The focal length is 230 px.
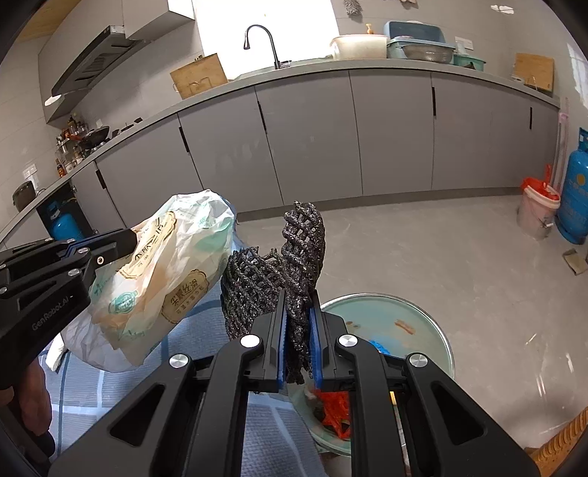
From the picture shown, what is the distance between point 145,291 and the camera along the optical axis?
0.107 m

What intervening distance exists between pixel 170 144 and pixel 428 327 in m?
1.304

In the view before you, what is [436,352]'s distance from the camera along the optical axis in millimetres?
236

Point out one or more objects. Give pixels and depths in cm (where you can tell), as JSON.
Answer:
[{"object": "black foam net", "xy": [291, 272]}, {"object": "pale green round bin", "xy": [417, 331], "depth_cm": 27.7}]

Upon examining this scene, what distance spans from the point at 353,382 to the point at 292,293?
54 millimetres

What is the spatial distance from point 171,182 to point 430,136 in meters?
1.412

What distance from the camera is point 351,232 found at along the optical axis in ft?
3.481

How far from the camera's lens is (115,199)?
1263mm

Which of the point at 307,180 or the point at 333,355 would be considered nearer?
the point at 333,355

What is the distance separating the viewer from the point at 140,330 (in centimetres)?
10.8

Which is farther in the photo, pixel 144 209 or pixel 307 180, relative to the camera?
pixel 144 209

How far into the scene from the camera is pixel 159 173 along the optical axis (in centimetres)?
114.3

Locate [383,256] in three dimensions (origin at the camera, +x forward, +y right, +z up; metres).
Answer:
(0.902, 0.367, -0.073)

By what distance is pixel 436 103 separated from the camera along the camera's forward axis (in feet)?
2.618

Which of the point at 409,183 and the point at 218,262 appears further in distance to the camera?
the point at 409,183

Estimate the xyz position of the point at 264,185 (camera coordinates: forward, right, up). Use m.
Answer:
(1.166, -0.150, 0.275)

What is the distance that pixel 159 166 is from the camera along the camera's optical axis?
1.115 m

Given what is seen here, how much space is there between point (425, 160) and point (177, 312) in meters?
1.216
